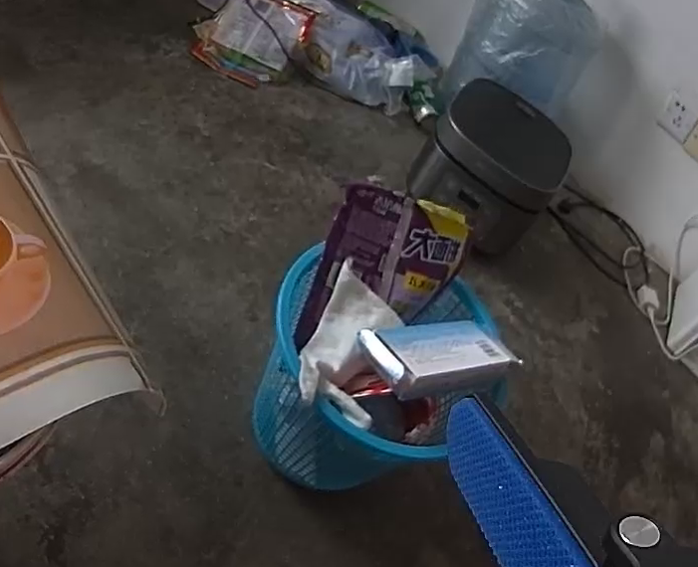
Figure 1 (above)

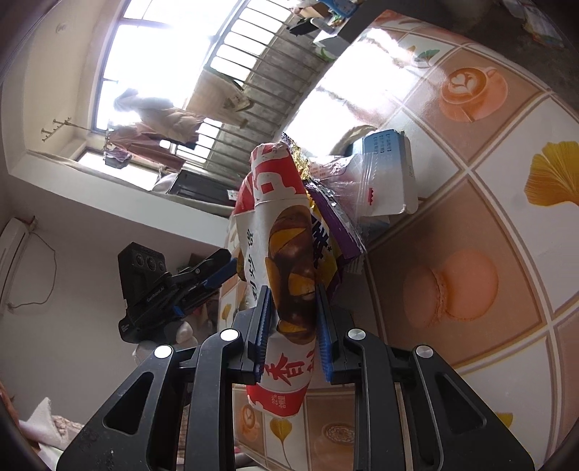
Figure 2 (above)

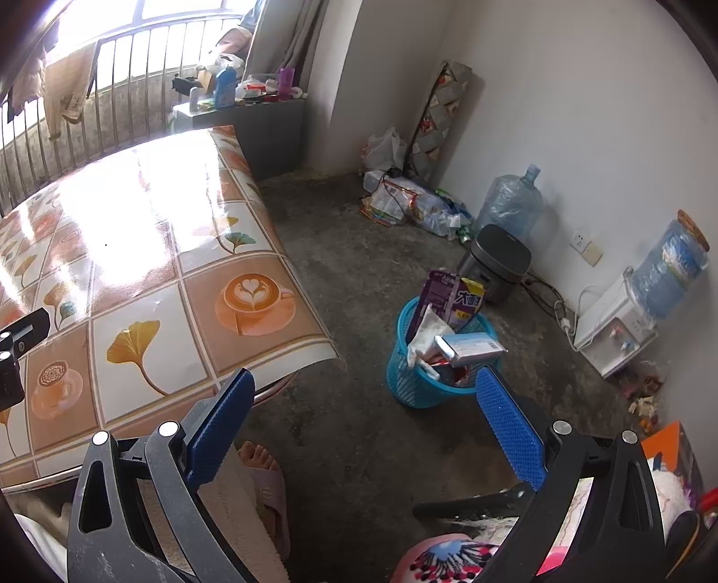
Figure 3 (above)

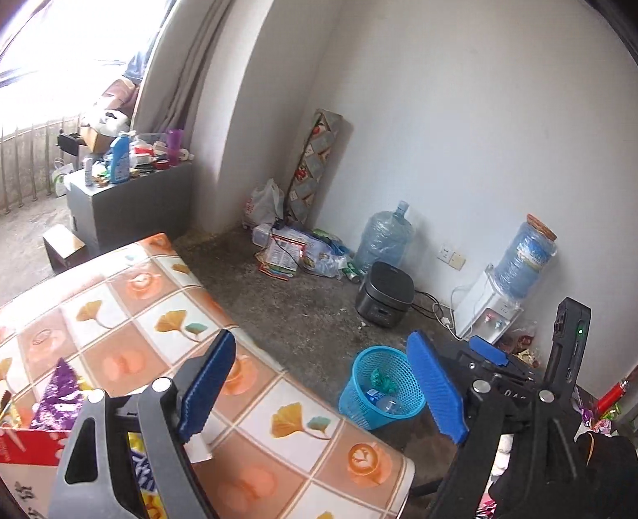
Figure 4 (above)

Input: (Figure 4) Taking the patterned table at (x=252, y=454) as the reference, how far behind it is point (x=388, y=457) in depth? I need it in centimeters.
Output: 3.5 centimeters
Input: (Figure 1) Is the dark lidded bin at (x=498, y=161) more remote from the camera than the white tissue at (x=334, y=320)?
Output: yes
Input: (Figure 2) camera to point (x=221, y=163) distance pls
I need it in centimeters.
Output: 255.0 centimeters
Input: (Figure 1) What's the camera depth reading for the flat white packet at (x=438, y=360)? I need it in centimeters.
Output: 55.2 centimeters
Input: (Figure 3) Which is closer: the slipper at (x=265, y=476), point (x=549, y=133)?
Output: the slipper at (x=265, y=476)
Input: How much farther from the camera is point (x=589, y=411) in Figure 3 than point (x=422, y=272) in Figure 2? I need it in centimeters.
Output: 63.0 centimeters
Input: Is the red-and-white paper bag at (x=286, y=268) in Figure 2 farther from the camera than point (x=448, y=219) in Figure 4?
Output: no
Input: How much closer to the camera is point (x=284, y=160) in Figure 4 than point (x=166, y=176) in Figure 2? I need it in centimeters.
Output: 68.5 centimeters
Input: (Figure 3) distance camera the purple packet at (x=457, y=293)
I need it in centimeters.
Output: 60.1 centimeters
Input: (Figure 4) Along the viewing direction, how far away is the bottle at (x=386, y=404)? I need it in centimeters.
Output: 68.5 centimeters
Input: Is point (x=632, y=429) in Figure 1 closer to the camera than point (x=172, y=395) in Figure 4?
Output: no
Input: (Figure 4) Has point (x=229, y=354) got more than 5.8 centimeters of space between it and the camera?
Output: yes
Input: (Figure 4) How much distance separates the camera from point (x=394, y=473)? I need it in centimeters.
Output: 21.1 centimeters
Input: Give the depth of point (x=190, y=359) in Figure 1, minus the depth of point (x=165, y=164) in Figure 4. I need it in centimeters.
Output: -17.3 centimeters
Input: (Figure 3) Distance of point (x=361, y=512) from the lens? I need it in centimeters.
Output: 47.1 centimeters
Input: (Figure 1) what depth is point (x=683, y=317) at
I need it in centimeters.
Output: 118.6 centimeters
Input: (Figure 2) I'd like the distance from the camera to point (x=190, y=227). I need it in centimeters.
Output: 140.5 centimeters
